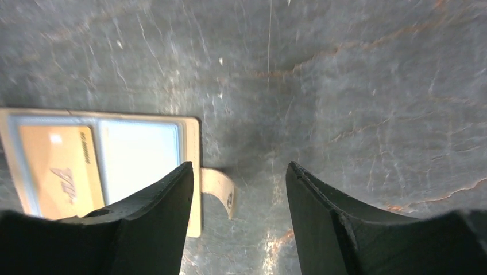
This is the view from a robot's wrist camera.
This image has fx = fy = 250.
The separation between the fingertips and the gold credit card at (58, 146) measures 0.16m.
